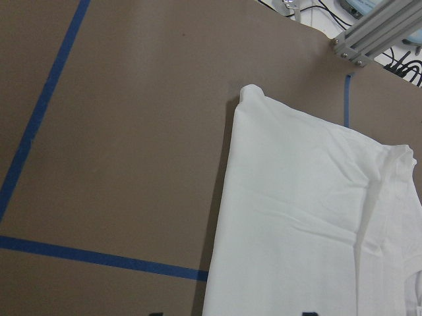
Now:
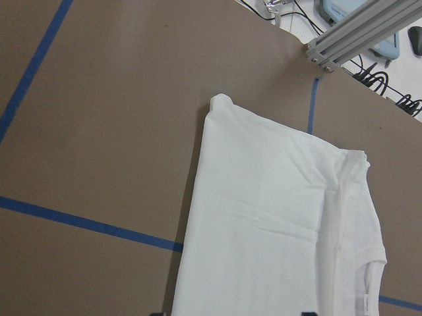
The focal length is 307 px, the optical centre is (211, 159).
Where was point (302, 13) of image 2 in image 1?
[322, 6]
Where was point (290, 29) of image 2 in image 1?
[311, 24]
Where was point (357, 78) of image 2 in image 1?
[389, 69]
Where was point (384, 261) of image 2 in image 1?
out of view
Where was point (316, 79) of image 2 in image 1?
[348, 75]
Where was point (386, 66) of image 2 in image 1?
[416, 53]
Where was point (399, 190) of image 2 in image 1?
out of view
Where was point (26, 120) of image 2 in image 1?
[43, 152]
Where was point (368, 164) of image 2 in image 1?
[415, 162]
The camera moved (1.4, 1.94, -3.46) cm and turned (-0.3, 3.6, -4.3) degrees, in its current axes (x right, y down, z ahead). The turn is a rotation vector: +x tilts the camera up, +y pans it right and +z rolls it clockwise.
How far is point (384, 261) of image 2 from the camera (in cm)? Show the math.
In image 1: out of view, so can't triangulate
Depth by eye: about 52.1 cm
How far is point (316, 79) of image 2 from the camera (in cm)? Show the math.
In image 1: (348, 75)
Lens distortion: small
Corrected for the turn = (348, 75) rotated by (0.3, -3.6, 4.3) degrees = (331, 85)
Parallax in x = 331 - 316 = 15 px
Pixels from centre = 331 - 211 = 120 px
Depth = (focal length * move right - pixels from centre * move ahead) / parallax = (307 * 1.4 - 120 * (-3.46)) / 15 = (429.8 - (-415.2)) / 15 = 845 / 15 = 56.3 cm
